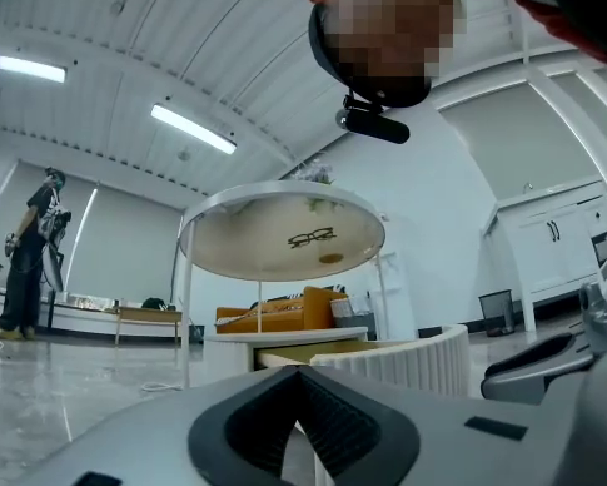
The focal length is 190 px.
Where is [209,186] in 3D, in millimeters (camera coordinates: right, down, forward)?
(-1794, -1144, 3409)

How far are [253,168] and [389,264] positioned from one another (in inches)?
108.57

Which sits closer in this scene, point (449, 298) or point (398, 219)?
point (449, 298)

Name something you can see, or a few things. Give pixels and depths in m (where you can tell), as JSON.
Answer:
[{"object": "white cabinet", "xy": [557, 242]}, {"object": "standing person", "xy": [30, 249]}, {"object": "orange sofa", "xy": [283, 312], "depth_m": 1.557}]

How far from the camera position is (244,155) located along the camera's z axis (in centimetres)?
291.8

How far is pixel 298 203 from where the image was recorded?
0.360 metres

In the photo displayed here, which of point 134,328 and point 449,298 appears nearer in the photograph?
point 449,298

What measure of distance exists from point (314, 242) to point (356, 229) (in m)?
0.128

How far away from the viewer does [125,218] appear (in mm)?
2485

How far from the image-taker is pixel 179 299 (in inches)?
104.74

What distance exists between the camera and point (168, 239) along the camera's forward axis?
2.991 metres

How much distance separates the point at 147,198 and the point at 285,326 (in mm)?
3395

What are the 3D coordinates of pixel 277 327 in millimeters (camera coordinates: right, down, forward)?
(-226, 729, 1514)

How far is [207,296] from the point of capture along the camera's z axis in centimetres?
304.7

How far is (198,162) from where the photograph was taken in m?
2.855

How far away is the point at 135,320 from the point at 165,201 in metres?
2.293

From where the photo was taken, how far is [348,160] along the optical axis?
245.6 centimetres
